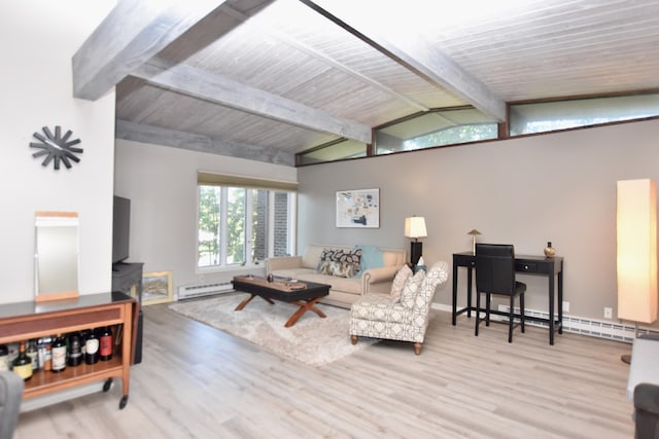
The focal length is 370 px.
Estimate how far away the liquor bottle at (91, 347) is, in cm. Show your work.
Edge pixels: (91, 329), (91, 364)
Actual size ≈ 22.9 cm
Size in pixels = 364 - 329 = 35 px
Distance from the camera = focal length * actual size / size in pixels = 370 * 22.9 / 35 = 242.1 cm
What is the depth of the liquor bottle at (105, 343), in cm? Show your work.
Edge pixels: (105, 326), (105, 360)
Actual size ≈ 22.7 cm
Size in pixels = 360 - 326 = 34 px
Distance from the camera = focal length * actual size / size in pixels = 370 * 22.7 / 34 = 247.0 cm
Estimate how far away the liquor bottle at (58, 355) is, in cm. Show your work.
Edge pixels: (59, 335), (59, 371)
Actual size ≈ 22.7 cm
Size in pixels = 371 - 335 = 36 px
Distance from the camera = focal length * actual size / size in pixels = 370 * 22.7 / 36 = 233.3 cm
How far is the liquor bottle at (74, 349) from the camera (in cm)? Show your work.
Edge pixels: (75, 332), (75, 366)
Actual size ≈ 22.1 cm
Size in pixels = 366 - 332 = 34 px
Distance from the camera = focal length * actual size / size in pixels = 370 * 22.1 / 34 = 240.5 cm
